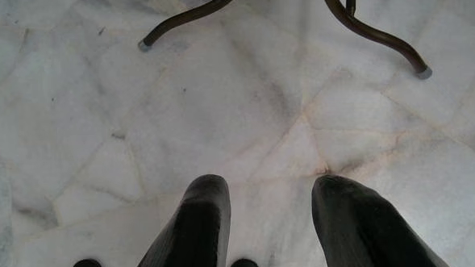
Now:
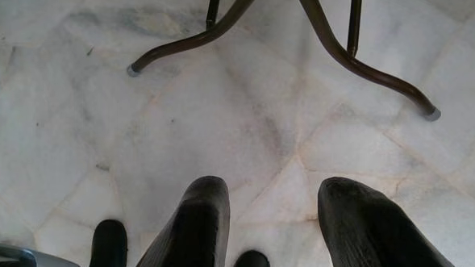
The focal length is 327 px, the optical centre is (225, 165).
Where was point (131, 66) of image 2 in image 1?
[142, 40]
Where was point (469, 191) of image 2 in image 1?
[463, 141]
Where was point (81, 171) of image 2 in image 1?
[97, 140]
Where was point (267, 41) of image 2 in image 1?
[269, 15]
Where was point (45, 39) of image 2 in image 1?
[57, 21]
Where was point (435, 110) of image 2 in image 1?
[427, 68]
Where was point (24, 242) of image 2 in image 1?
[43, 211]
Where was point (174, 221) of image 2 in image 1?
on the gripper
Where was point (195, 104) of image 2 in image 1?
[205, 74]
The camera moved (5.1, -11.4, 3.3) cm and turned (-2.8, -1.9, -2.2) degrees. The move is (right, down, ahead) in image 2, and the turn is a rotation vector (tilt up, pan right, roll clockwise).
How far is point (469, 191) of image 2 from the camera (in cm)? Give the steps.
Same point in image 1: (463, 141)
Lens distortion: small
Corrected for the turn = (463, 141) rotated by (2.8, 1.9, 2.2) degrees = (482, 134)
Parallax in y = 134 − 191 = -57 px
Pixels from centre = 134 − 165 = -31 px
Depth = (focal length × move down − pixels from centre × move ahead) ÷ parallax = (327 × (-11.4) − (-31) × 3.3) ÷ (-57) = (-3727.8 − (-102.3)) ÷ (-57) = -3625.5 ÷ (-57) = 63.6 cm
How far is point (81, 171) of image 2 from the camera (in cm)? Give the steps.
Same point in image 1: (97, 140)
Lens distortion: small
Corrected for the turn = (97, 140) rotated by (2.8, 1.9, 2.2) degrees = (110, 120)
Parallax in y = 120 − 171 = -51 px
Pixels from centre = 120 − 165 = -45 px
Depth = (focal length × move down − pixels from centre × move ahead) ÷ parallax = (327 × (-11.4) − (-45) × 3.3) ÷ (-51) = (-3727.8 − (-148.5)) ÷ (-51) = -3579.3 ÷ (-51) = 70.2 cm
